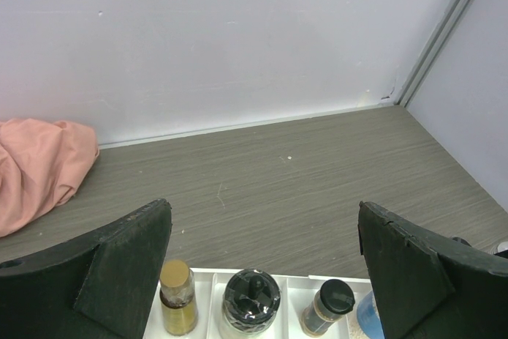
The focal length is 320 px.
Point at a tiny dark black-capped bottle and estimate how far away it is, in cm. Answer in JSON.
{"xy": [332, 303], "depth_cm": 35.5}
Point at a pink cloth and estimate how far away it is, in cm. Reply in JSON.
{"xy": [27, 157], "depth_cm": 44.9}
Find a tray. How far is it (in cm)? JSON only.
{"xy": [298, 287], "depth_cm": 46.3}
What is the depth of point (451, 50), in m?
0.728
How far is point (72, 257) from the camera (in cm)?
7.9
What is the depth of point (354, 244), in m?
0.538
